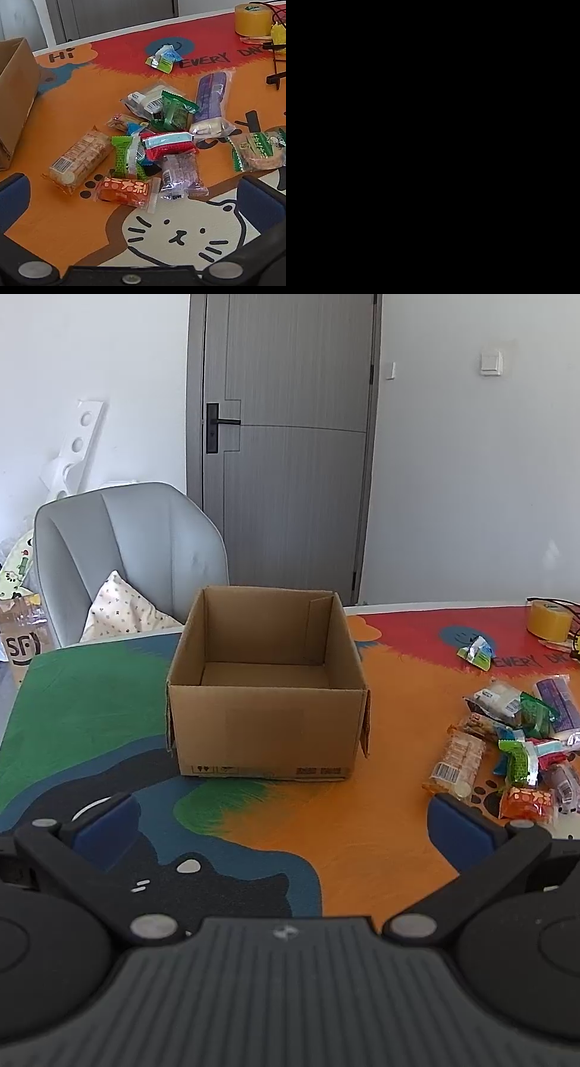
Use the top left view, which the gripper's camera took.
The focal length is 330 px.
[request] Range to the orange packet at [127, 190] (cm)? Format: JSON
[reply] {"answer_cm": 30.8}
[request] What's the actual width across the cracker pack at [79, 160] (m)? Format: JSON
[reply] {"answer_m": 0.038}
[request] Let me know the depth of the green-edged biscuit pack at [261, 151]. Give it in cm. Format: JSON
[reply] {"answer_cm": 32.7}
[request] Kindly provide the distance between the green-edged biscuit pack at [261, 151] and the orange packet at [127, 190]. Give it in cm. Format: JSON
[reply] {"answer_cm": 14.9}
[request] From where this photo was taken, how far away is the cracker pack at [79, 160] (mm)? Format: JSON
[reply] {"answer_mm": 353}
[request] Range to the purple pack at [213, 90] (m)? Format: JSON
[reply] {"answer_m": 0.408}
